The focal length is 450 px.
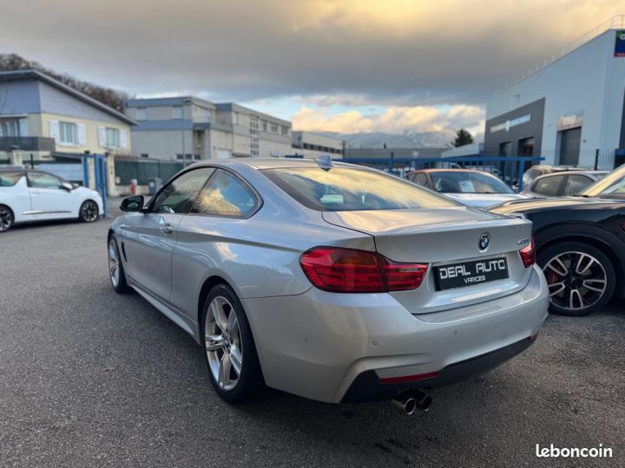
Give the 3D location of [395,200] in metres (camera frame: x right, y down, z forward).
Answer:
(0.57, -0.23, 3.08)

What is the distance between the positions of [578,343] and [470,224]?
2.20 meters

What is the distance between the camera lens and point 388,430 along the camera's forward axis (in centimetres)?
262

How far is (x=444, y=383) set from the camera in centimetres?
228

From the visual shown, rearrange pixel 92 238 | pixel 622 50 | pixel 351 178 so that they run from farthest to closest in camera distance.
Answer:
pixel 622 50, pixel 92 238, pixel 351 178

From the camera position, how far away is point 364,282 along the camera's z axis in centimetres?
214

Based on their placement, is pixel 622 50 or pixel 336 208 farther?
pixel 622 50

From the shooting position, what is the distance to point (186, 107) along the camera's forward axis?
5403 centimetres

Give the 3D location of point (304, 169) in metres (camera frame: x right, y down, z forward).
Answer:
(-0.06, -0.48, 3.29)

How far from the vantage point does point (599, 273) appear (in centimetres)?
436

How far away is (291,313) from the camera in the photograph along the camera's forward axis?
89.2 inches

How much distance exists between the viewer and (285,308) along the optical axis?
7.53ft

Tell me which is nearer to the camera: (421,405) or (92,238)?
(421,405)

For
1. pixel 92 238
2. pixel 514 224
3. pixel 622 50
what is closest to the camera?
pixel 514 224

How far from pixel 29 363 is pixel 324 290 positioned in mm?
2677

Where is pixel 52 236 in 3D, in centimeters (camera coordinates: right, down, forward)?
(-604, 5, 1042)

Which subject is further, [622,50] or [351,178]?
[622,50]

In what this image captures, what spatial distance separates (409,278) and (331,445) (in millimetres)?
1058

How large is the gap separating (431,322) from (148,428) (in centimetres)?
174

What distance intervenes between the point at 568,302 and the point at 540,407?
6.66 ft

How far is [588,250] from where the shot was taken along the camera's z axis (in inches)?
172

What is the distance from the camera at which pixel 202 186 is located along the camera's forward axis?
3555 millimetres

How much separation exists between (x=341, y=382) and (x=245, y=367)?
27.1 inches
